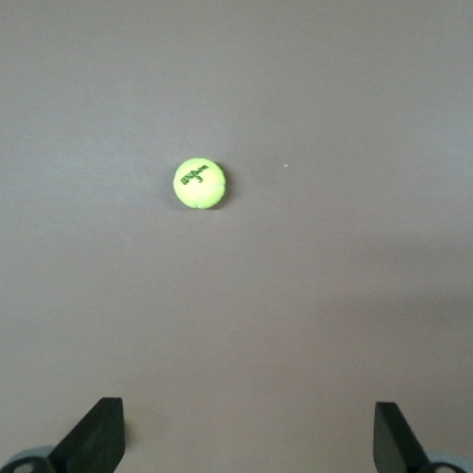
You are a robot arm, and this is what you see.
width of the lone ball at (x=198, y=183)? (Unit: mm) 72
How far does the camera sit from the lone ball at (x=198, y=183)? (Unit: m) 0.563
